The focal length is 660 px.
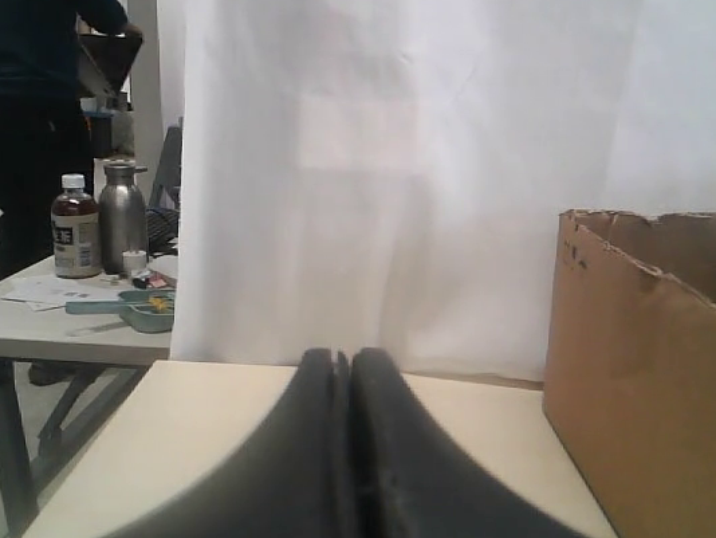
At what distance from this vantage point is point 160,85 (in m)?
4.220

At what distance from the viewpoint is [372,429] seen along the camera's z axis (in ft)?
0.291

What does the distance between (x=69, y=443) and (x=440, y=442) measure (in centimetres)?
108.3

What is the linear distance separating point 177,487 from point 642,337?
36.6 centimetres

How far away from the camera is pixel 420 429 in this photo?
89mm

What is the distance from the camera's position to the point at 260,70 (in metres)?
0.658

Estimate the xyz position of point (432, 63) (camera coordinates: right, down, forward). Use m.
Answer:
(0.073, -0.202, 0.647)

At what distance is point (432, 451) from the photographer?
83 millimetres

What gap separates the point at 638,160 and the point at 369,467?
68.1 cm

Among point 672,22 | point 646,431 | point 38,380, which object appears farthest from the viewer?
point 38,380

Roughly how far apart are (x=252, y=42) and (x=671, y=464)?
51.4cm

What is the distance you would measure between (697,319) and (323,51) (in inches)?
16.43

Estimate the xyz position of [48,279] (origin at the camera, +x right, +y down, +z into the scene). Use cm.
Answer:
(-50.2, 1.7, 107.8)

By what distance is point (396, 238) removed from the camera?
2.280 ft

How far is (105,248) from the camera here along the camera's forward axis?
1131 mm

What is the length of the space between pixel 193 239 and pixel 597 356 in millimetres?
425

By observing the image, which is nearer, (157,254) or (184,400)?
(184,400)

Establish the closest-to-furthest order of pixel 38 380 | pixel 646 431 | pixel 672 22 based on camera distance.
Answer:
pixel 646 431
pixel 672 22
pixel 38 380

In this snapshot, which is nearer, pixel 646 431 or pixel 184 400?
pixel 646 431

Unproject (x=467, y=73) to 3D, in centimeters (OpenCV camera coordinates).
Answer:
(11.0, -19.7, 66.1)

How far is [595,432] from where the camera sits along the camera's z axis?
536 millimetres

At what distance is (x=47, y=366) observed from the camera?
100.3 cm

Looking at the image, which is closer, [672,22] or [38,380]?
[672,22]
